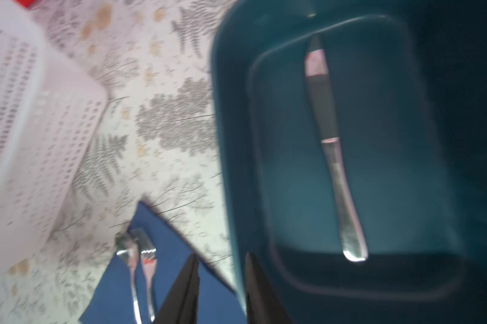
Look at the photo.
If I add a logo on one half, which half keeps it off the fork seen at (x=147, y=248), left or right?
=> Right
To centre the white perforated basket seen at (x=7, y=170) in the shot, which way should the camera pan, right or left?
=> Left
